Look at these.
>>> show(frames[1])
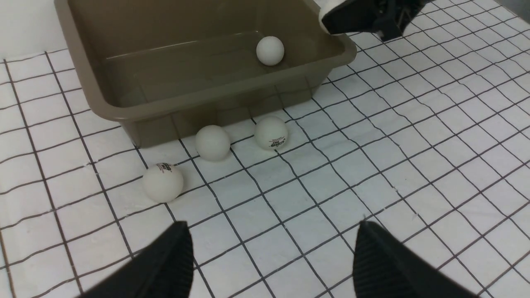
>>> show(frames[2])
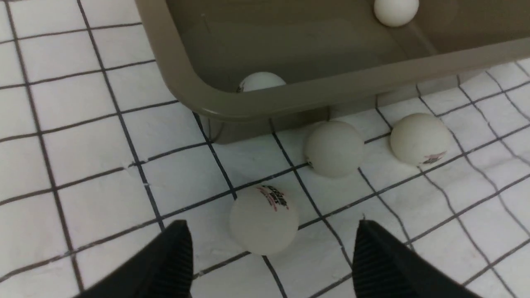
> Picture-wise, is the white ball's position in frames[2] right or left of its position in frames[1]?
right
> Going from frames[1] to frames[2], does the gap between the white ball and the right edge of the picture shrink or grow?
shrink
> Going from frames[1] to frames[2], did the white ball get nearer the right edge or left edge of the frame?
right edge
